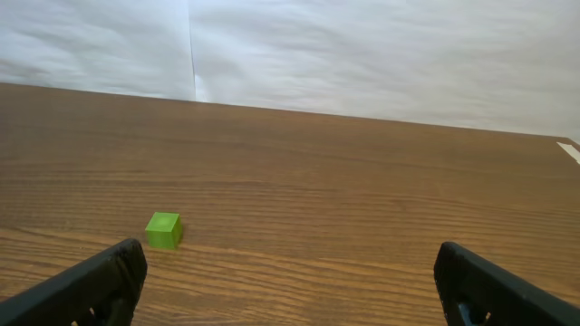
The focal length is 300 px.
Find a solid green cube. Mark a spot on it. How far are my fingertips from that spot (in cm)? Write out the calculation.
Where the fingertips would meet: at (289, 257), depth ≈ 9.9 cm
Solid green cube: at (164, 229), depth ≈ 29.6 cm
Forward = object depth - fingertip depth = 29.6 - 9.9 = 19.7 cm
Right of the fingertips ≈ -12.5 cm
Down from the fingertips ≈ 3.3 cm
Straight-line distance = sqrt(forward^2 + right^2 + down^2) = sqrt(19.7^2 + (-12.5)^2 + 3.3^2) = 23.6 cm
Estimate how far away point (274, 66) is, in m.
0.591
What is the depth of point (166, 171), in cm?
42.1
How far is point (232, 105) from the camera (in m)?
0.643
